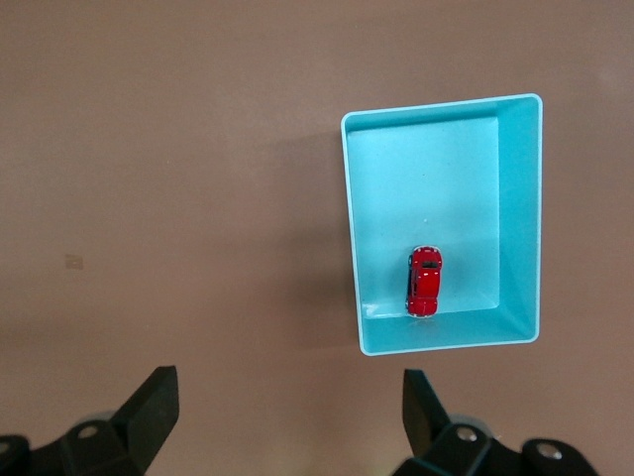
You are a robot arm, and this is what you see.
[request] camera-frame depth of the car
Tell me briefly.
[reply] The car appears at a camera distance of 22 inches.
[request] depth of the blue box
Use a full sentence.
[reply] The blue box appears at a camera distance of 23 inches.
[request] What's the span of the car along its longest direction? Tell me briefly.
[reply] The longest side of the car is approximately 4 inches.
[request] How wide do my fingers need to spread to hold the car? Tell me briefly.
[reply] The real width of the car is roughly 2 inches.
